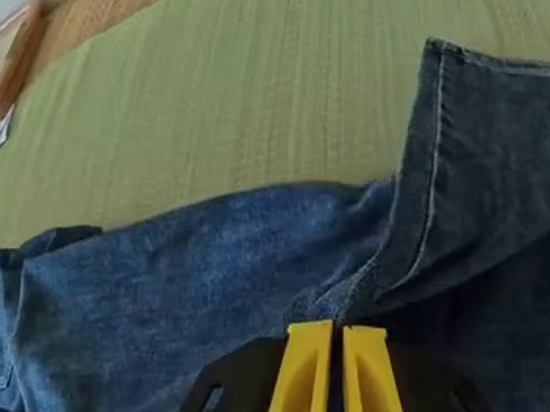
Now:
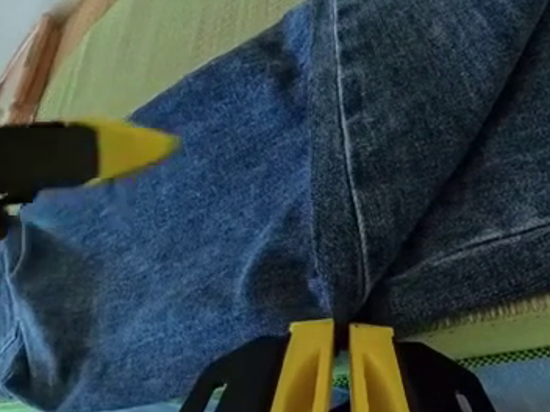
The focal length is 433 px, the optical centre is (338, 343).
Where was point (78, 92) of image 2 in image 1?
[75, 111]
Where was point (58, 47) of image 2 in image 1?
[44, 39]
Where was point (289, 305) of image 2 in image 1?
out of view
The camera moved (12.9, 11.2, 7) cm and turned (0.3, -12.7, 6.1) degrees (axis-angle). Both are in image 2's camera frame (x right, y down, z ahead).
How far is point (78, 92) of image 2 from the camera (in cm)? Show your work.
In image 1: (75, 111)
Lens distortion: too large to triangulate
Estimated depth: about 65.4 cm
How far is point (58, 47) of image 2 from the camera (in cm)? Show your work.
In image 1: (44, 39)
Lens distortion: too large to triangulate
Estimated depth: about 85.3 cm
